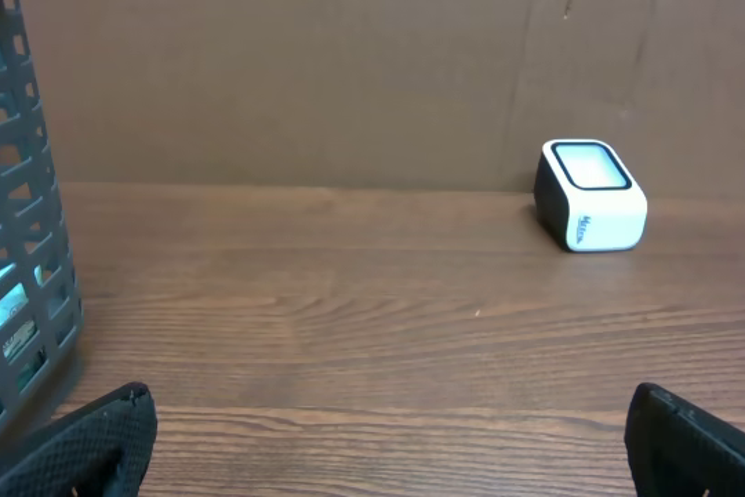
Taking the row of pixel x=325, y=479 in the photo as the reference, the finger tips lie above it.
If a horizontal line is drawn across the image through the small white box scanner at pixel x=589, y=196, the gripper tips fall below it.
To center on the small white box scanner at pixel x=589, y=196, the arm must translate right.
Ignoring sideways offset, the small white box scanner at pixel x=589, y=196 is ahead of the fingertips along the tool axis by 37.5 centimeters.
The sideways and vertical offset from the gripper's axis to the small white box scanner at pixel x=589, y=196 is 21.6 centimeters right and 8.4 centimeters down.
